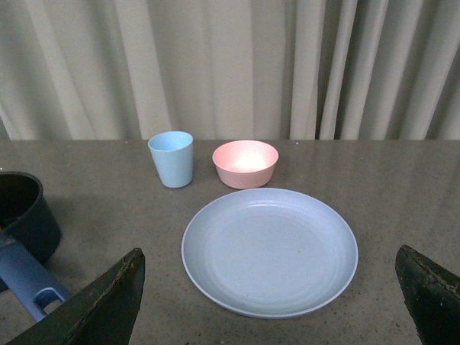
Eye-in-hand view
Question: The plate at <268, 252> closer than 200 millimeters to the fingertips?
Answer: no

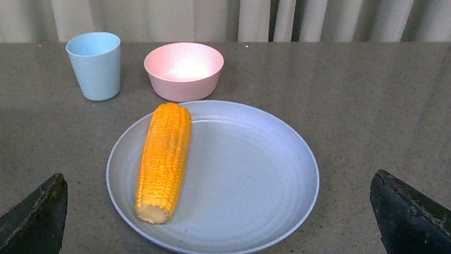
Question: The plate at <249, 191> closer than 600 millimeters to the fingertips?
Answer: yes

